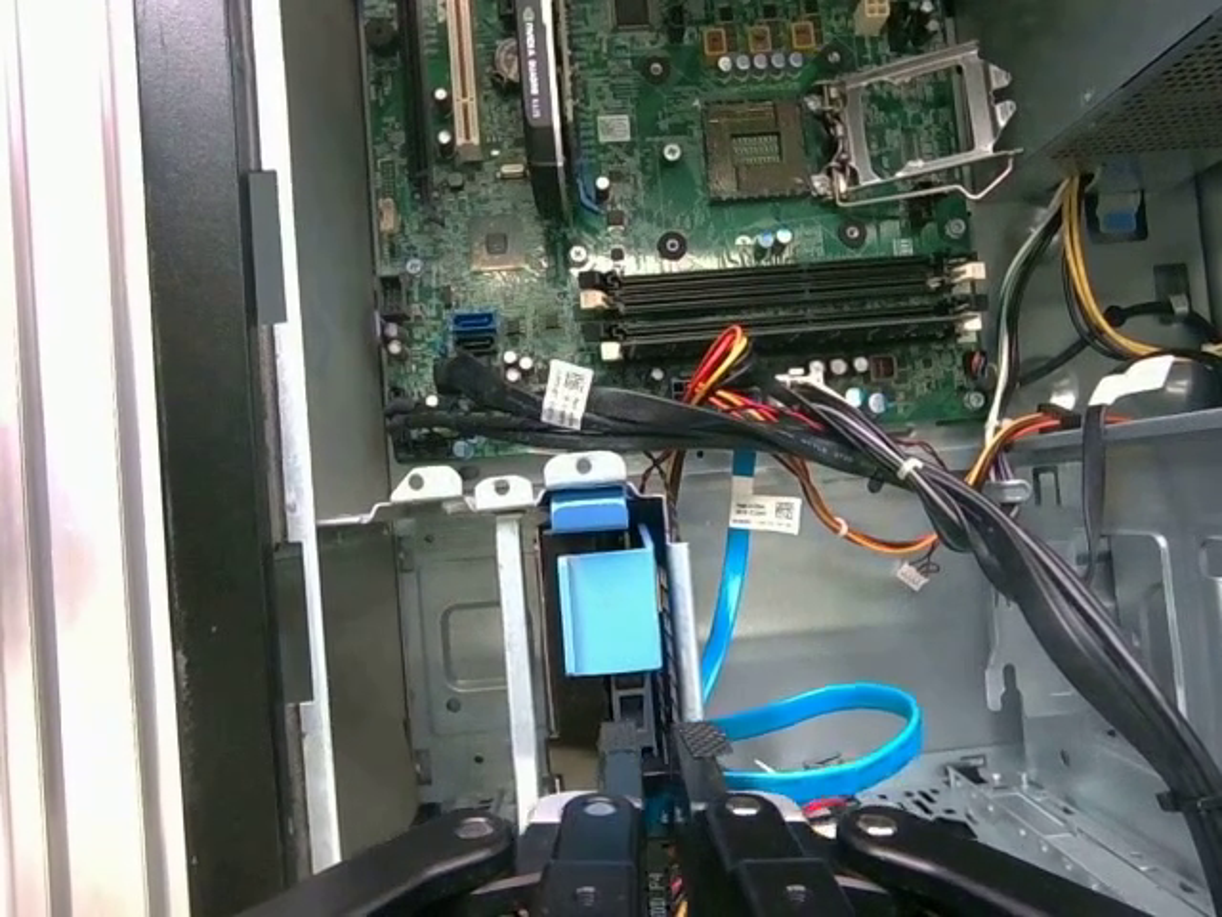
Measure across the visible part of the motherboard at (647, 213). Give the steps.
Actual span: about 24.4 cm
Endpoints: (375, 213), (969, 213)
Apparent span = 969 - 375 = 594 px
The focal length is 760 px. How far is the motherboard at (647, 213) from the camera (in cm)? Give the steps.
Distance = focal length * actual span / apparent span = 760 * 24.4 / 594 = 31.2 cm
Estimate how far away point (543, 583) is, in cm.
16.8
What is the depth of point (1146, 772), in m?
0.242
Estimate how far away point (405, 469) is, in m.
0.309
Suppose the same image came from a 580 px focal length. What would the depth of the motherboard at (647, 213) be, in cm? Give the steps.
Distance = focal length * actual span / apparent span = 580 * 24.4 / 594 = 23.8 cm
